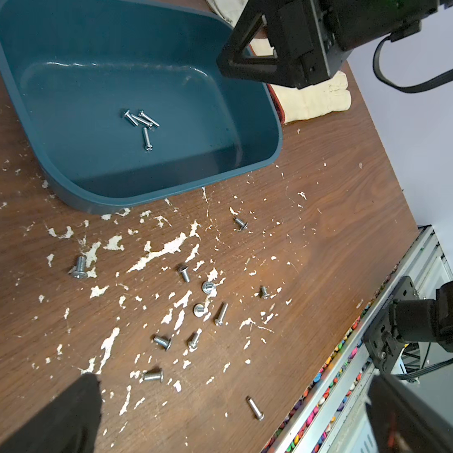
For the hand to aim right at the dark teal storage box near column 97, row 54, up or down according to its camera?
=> Up
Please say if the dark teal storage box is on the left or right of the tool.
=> Left
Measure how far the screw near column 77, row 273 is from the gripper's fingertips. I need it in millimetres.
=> 178mm
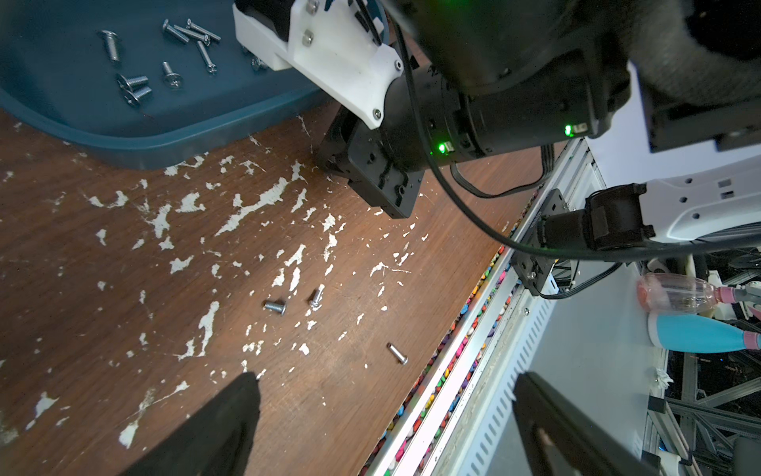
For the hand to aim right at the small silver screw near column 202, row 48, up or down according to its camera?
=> Up
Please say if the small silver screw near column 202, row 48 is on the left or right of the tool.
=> Left
